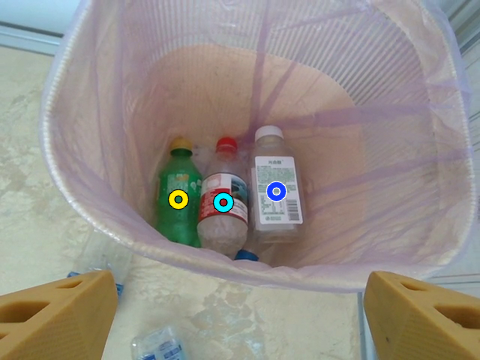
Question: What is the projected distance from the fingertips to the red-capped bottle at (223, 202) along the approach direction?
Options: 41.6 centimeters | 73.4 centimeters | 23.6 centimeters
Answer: 23.6 centimeters

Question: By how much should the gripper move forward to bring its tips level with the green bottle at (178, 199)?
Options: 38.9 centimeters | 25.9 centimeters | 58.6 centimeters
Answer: 25.9 centimeters

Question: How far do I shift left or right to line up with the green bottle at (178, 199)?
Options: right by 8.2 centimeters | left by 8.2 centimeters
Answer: left by 8.2 centimeters

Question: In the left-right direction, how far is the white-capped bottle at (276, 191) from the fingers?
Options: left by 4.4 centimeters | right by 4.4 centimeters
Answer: right by 4.4 centimeters

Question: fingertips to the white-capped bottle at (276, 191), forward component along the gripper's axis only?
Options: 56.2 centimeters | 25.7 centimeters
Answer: 25.7 centimeters

